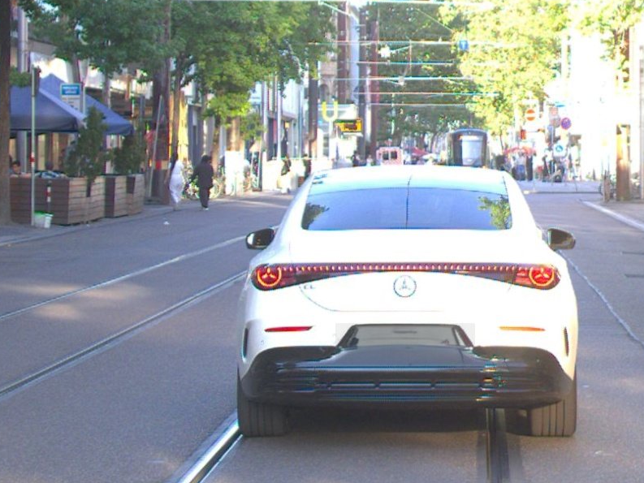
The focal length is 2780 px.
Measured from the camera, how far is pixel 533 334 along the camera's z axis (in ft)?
45.4

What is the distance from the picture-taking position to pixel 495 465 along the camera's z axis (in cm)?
1384

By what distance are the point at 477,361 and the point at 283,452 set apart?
57.5 inches

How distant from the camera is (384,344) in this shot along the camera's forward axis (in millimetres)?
13837

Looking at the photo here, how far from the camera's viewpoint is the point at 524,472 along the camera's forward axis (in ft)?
44.7

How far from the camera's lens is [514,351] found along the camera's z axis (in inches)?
544

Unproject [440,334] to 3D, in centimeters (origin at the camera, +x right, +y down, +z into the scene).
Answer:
(59, 46, 1380)

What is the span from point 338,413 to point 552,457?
1.12 metres

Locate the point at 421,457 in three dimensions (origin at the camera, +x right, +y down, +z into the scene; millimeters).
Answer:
(507, 1091, 14153)

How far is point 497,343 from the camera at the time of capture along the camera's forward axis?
13.8 metres

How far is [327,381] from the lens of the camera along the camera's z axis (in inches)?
545

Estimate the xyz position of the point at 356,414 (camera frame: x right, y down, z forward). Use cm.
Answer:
(17, 87, 1412)

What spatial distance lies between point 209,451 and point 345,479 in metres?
1.69

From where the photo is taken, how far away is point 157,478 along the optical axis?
13.3 meters

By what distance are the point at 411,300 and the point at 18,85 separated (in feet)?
158

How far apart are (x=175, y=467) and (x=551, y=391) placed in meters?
1.90

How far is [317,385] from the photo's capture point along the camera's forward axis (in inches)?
548
